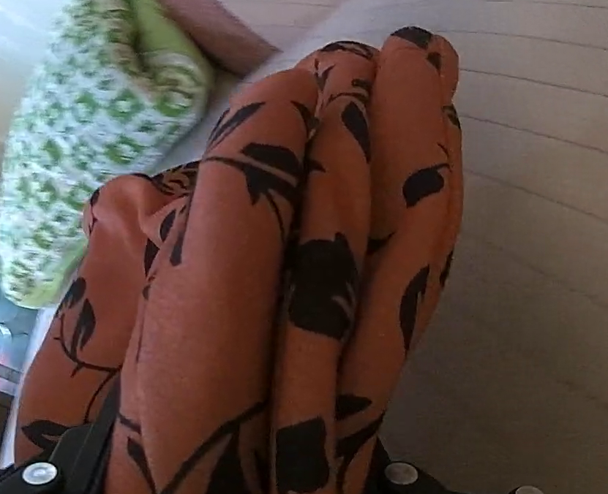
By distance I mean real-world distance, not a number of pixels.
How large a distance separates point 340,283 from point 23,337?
1208 mm

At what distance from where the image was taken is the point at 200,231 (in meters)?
0.078

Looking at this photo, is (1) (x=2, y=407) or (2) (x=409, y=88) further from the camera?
(1) (x=2, y=407)

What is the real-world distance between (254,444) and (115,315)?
5.29 inches

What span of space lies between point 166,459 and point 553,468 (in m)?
0.146

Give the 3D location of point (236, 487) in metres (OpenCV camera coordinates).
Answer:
(-0.009, 0.038, 0.063)

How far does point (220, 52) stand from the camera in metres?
0.553

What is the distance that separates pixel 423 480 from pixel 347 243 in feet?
0.158

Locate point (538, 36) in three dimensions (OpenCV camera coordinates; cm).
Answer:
(15.2, -12.9, 23.0)

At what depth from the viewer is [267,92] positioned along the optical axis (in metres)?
0.095

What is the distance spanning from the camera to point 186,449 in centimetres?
6.3

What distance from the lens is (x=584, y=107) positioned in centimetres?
19.2

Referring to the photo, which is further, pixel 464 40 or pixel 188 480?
pixel 464 40

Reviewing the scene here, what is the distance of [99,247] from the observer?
196mm

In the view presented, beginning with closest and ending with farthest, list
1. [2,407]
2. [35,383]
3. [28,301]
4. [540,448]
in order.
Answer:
[540,448] < [35,383] < [28,301] < [2,407]

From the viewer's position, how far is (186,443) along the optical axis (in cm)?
6.3

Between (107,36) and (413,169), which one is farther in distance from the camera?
(107,36)

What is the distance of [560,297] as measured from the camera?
0.547ft

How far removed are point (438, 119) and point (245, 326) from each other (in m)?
0.069

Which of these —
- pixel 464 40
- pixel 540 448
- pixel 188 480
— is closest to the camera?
pixel 188 480

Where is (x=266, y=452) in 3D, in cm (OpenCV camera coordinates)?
(-0.5, 3.4, 6.9)

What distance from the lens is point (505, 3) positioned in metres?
0.261

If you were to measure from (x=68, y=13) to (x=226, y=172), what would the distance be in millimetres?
691
